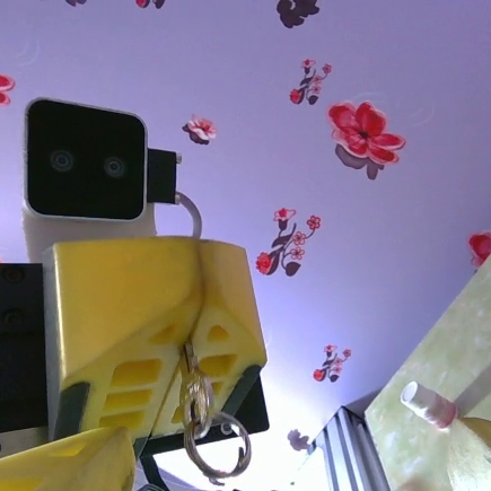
Are the gripper fingertips closer than 1.5 cm to the key at pixel (189, 357)? True or false?
=> False
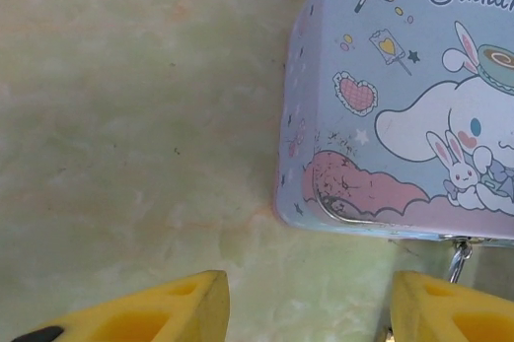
Are the gripper fingertips closer than 20 cm to the Cinnamoroll tin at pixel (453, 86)? True or false?
=> True
